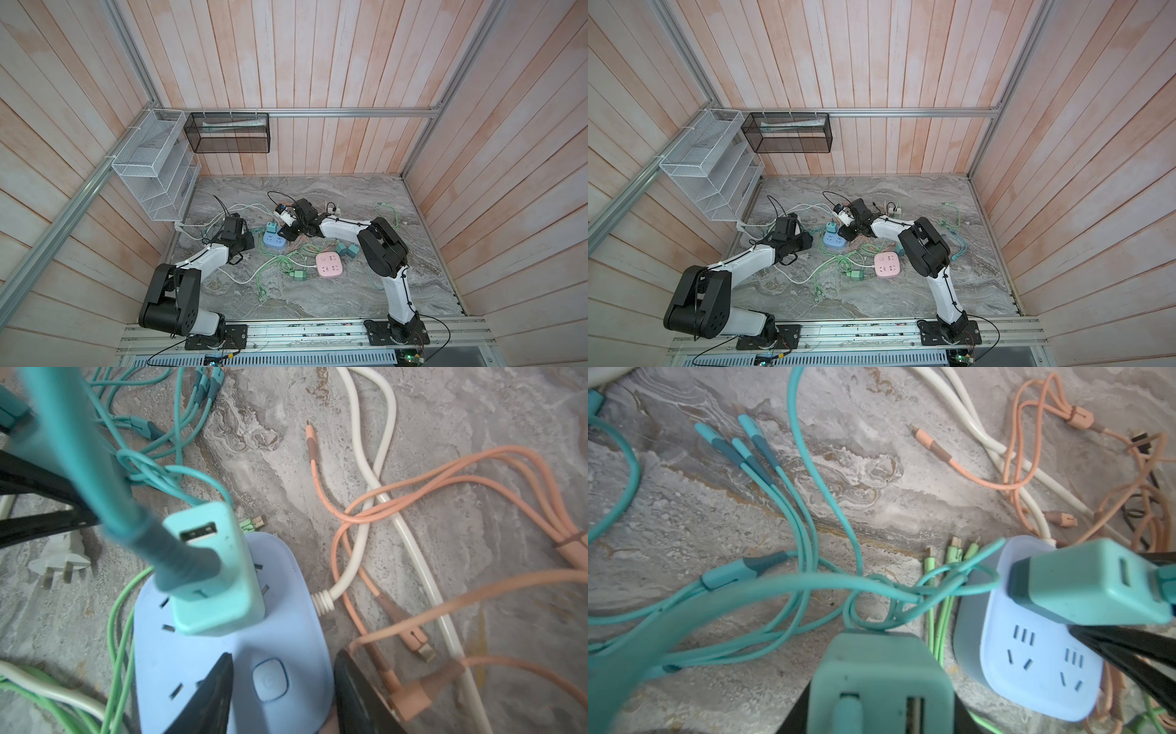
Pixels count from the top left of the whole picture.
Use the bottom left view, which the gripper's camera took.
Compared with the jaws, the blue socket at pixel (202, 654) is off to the left.
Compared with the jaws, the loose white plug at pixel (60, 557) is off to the left.
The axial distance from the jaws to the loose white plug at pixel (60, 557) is 71 millimetres.
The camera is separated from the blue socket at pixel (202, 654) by 102 millimetres.
